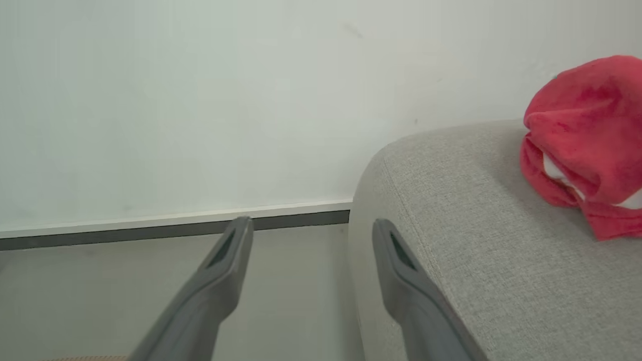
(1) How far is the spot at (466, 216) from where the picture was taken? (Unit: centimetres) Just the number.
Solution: 25.2
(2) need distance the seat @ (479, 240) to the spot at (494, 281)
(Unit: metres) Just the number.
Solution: 0.037
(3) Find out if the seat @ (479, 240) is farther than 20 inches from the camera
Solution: No
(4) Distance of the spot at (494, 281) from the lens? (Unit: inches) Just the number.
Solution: 7.9
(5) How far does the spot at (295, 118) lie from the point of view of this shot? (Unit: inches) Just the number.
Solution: 24.8
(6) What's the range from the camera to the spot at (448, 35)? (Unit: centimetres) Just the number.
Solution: 56.1
